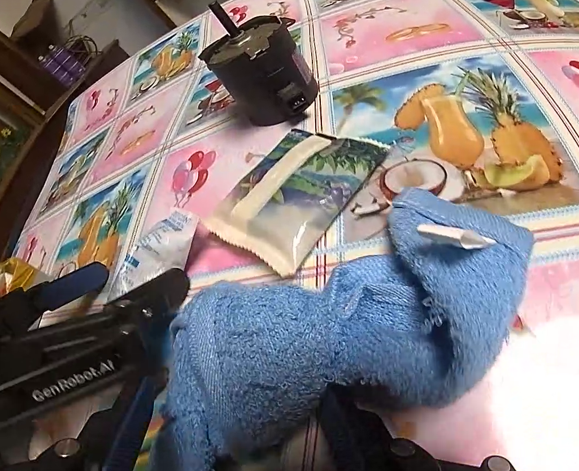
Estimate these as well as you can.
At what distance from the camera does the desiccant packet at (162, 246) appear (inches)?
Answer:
6.9 inches
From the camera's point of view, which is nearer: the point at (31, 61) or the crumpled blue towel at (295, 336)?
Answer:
the crumpled blue towel at (295, 336)
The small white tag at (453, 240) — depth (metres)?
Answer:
0.110 metres
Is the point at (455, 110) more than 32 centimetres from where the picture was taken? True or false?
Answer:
false
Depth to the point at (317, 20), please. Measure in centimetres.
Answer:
31.1 centimetres
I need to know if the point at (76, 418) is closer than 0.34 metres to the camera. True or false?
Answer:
true
